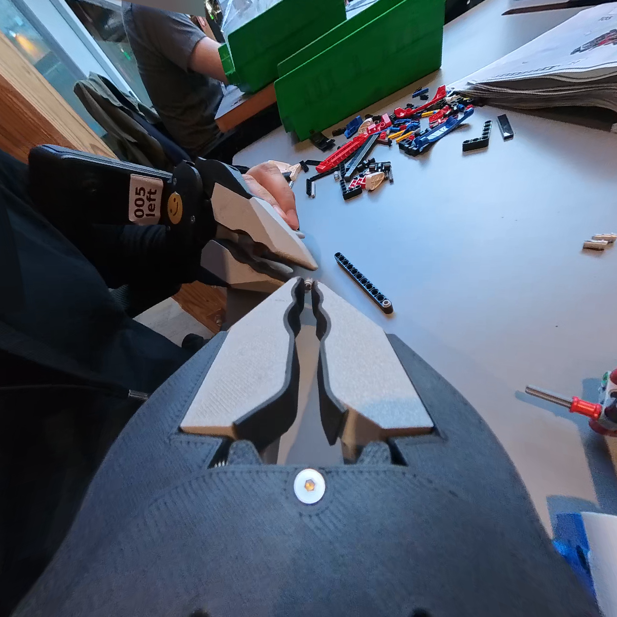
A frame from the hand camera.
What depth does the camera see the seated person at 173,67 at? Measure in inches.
The camera is 38.4 in from the seated person at 173,67.
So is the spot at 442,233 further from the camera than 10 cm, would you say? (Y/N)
Y
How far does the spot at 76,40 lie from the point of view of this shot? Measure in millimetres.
That's 3261 mm.
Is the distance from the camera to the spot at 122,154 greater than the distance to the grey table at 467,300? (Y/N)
Y
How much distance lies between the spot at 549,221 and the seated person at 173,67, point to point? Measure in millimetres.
It's about 1344 mm.
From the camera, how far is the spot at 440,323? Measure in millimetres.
Looks like 173 mm.
